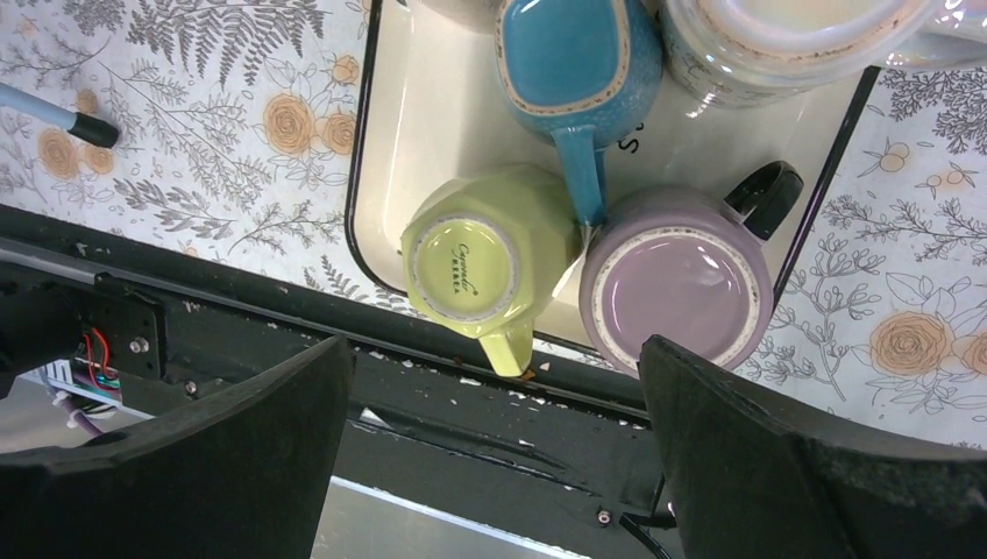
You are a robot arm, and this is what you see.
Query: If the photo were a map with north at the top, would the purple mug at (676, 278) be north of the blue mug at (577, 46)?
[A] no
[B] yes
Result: [A] no
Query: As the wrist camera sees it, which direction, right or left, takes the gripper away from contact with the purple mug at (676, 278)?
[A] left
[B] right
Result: [A] left
